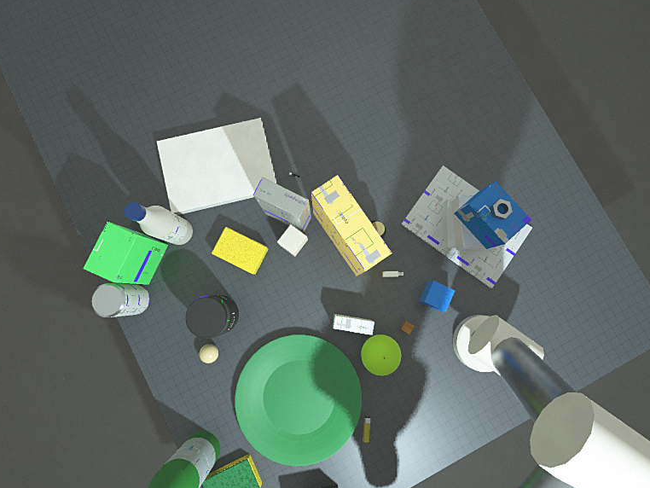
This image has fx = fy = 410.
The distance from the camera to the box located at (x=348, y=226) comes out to 74.2cm.
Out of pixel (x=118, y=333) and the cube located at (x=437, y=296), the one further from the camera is pixel (x=118, y=333).
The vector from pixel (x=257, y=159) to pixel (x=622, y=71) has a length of 190.0cm.
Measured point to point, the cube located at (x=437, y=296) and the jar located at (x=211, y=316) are 46.4cm apart.
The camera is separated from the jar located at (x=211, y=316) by 79.9cm.
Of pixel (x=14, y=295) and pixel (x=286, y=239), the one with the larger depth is pixel (x=14, y=295).
